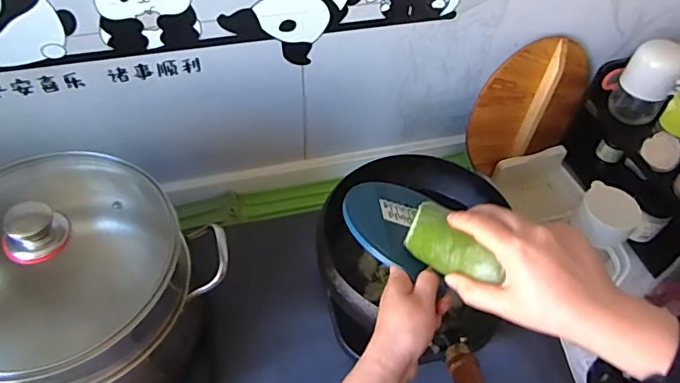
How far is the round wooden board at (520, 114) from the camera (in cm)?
88.0
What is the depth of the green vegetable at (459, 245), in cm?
49.5
